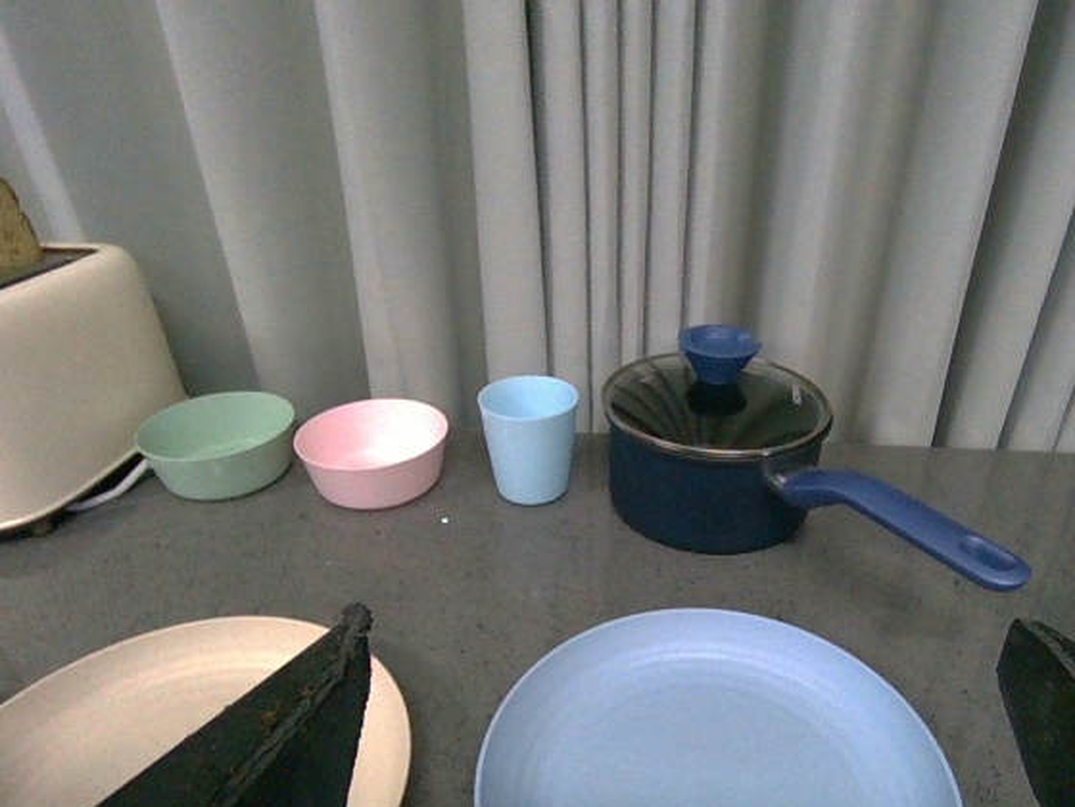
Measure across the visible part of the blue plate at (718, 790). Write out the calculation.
Actual size ≈ 22.5 cm
Edge pixels: (477, 765), (949, 765)
Size in the image = 949 − 477 = 472 px
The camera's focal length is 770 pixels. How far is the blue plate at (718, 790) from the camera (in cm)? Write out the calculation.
Depth = focal length × actual size / size in the image = 770 × 22.5 / 472 = 36.7 cm
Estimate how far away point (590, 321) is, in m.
0.655
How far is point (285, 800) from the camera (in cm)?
7.8
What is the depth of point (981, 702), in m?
0.435
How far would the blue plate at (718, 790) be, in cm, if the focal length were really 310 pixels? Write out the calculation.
Depth = focal length × actual size / size in the image = 310 × 22.5 / 472 = 14.8 cm
